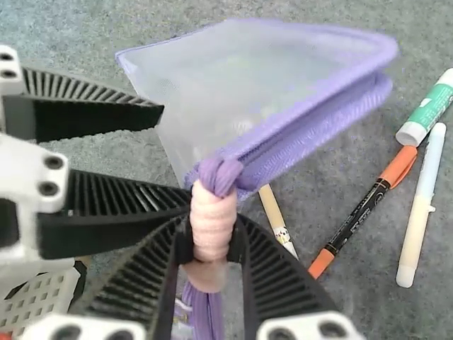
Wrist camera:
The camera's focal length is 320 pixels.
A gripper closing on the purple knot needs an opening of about 14 millimeters.
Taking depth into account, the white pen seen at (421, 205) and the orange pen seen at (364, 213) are 45 millimeters apart.
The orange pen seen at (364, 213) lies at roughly 257 millimeters from the camera.
